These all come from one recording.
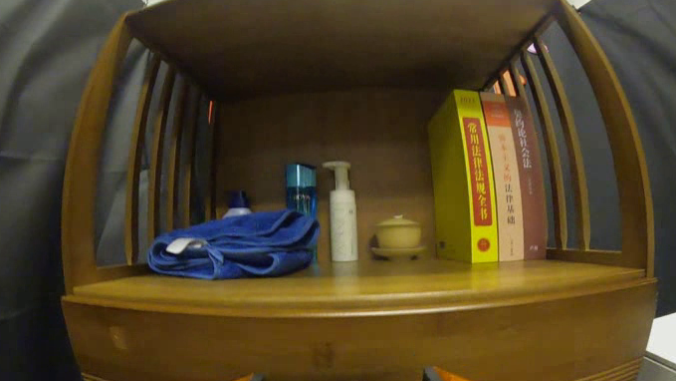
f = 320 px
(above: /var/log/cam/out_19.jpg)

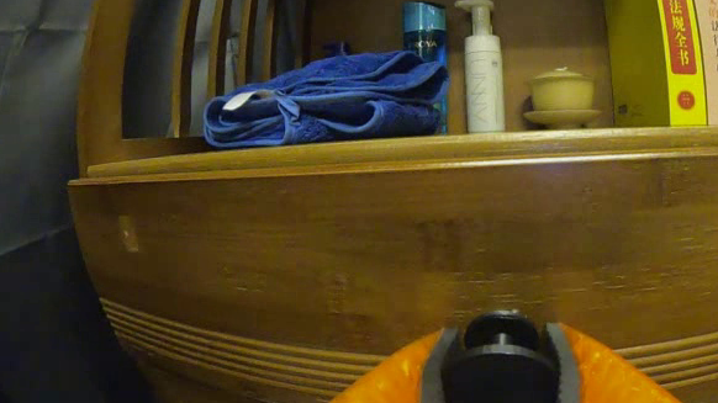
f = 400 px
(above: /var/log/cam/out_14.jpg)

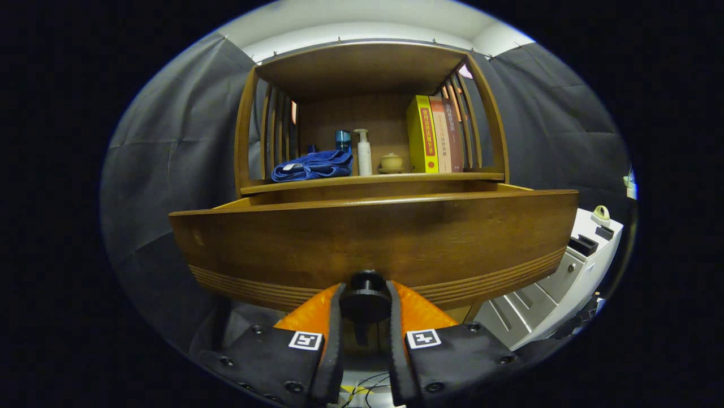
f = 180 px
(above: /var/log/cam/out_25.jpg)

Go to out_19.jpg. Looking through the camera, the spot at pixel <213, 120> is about 63.6 centimetres away.
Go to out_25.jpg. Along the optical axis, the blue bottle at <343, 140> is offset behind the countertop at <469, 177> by 30.4 centimetres.
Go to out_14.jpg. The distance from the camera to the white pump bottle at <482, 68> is 45.4 centimetres.
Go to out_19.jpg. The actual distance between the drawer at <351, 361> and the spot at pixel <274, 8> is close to 48.4 centimetres.
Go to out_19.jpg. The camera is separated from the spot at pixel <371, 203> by 60.9 centimetres.
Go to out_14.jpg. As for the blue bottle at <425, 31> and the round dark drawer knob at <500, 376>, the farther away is the blue bottle.
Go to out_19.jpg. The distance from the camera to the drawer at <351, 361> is 18.7 centimetres.
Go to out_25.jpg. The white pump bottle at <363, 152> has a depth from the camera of 62.9 centimetres.
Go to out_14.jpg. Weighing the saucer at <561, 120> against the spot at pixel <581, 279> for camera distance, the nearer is the spot at pixel <581, 279>.
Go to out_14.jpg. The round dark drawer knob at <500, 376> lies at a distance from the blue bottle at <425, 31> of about 46.2 centimetres.
